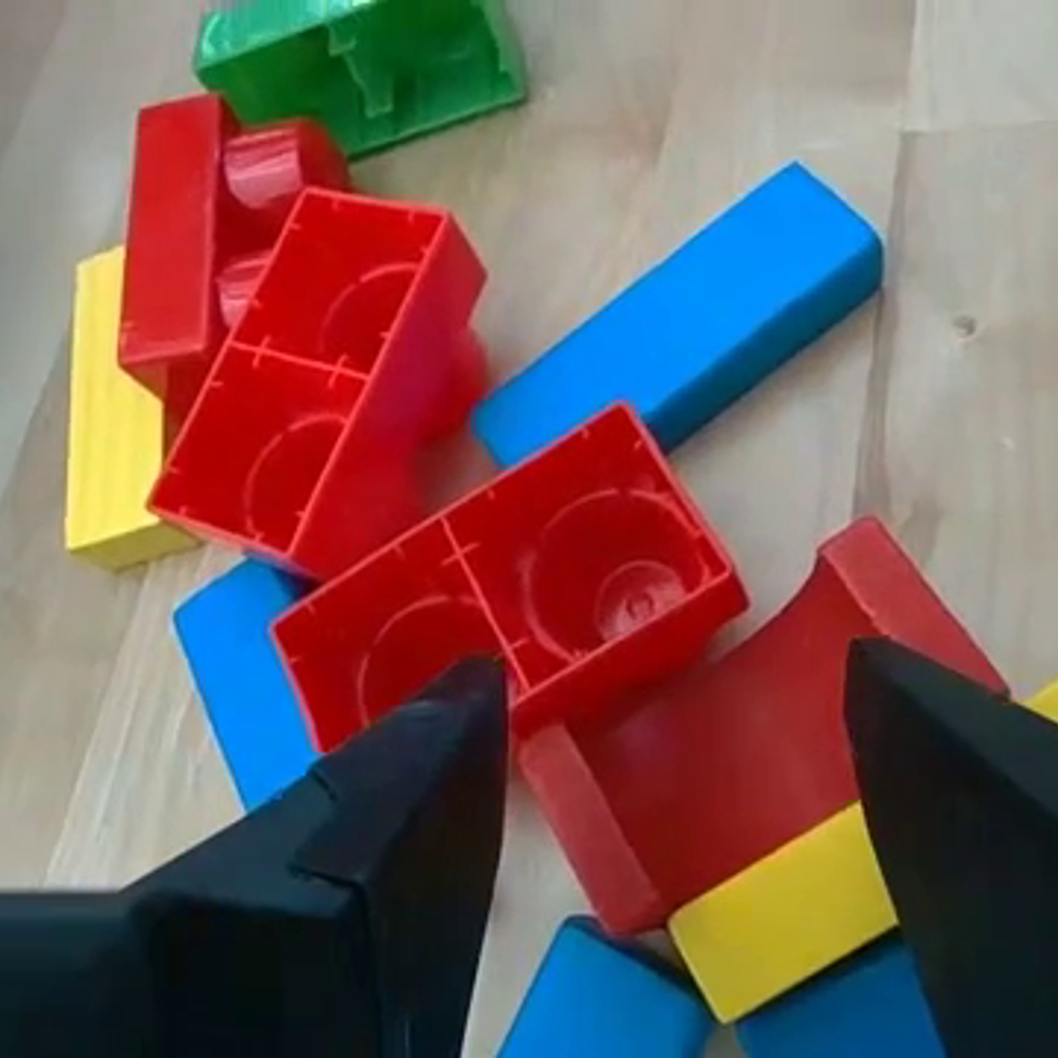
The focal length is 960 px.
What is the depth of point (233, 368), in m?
0.16
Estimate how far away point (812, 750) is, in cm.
13.9
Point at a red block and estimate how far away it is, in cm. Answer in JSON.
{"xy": [568, 574], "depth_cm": 14.9}
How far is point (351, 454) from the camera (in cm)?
14.9
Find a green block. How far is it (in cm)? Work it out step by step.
Pixel: (392, 69)
Endpoints: (198, 79), (524, 79)
Apparent size = 524 - 198 = 326 px
Actual size ≈ 6.8 cm
Distance = focal length · actual size / apparent size = 960 · 6.8 / 326 = 20.0 cm
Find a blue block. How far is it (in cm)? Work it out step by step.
Pixel: (762, 280)
Endpoints: (637, 284), (729, 402)
Apparent size = √((729 - 637)² + (402 - 284)²) = 150 px
Actual size ≈ 2.6 cm
Distance = focal length · actual size / apparent size = 960 · 2.6 / 150 = 16.6 cm
